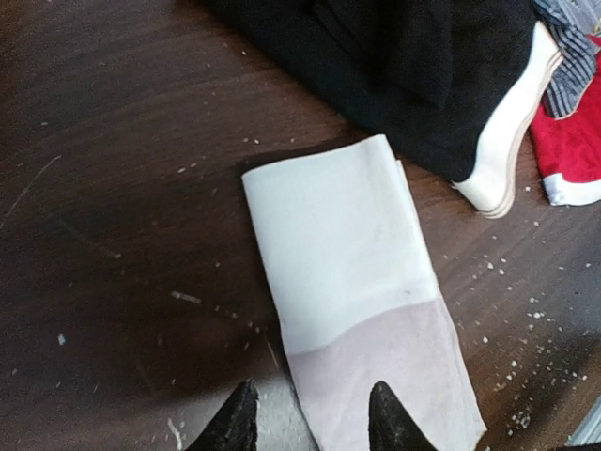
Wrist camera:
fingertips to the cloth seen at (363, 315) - 1.8 in
